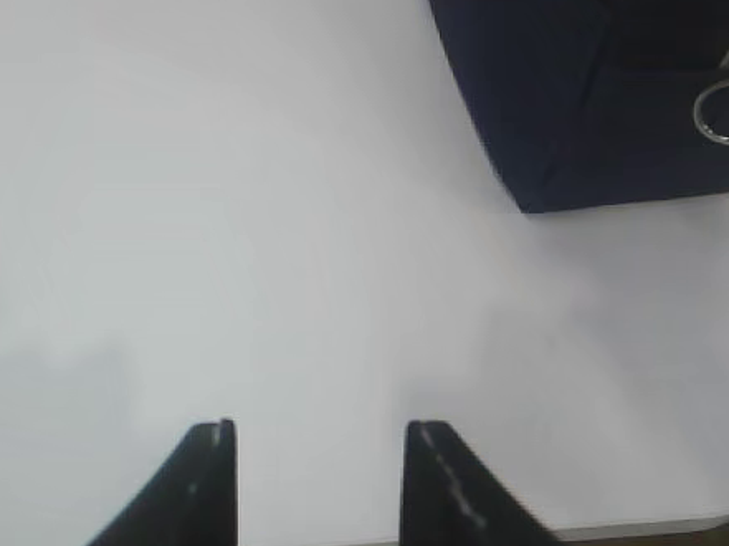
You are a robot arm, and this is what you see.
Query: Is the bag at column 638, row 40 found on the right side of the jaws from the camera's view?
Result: yes
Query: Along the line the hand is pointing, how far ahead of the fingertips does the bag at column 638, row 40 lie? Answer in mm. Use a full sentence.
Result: For the fingertips to be even with the bag at column 638, row 40, the arm must advance 231 millimetres.
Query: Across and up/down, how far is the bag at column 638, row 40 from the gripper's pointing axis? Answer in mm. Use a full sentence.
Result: The in-plane displacement from the gripper axis to the bag at column 638, row 40 amounts to 126 millimetres to the right and 40 millimetres up.
